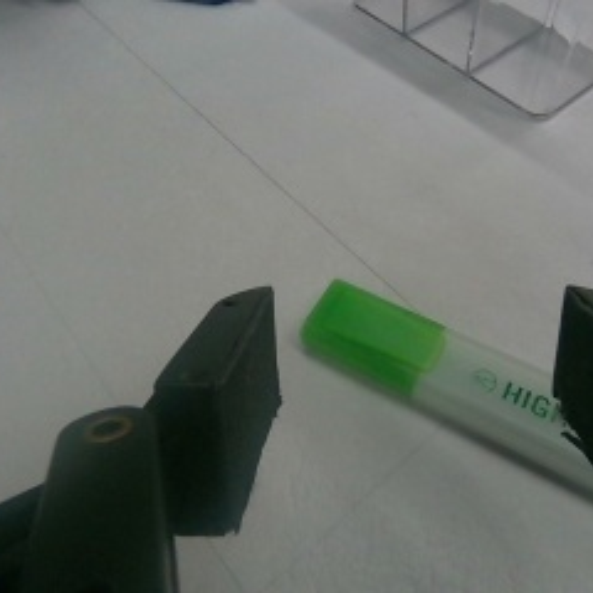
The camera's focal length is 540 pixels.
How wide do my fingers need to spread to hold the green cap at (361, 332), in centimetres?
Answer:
2.3 centimeters
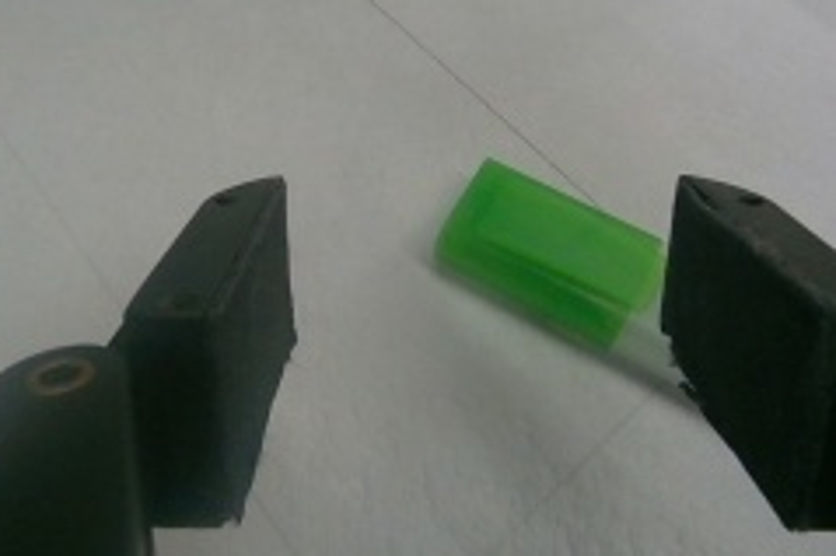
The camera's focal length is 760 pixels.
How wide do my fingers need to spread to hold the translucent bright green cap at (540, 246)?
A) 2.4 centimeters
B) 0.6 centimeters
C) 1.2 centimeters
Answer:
A) 2.4 centimeters
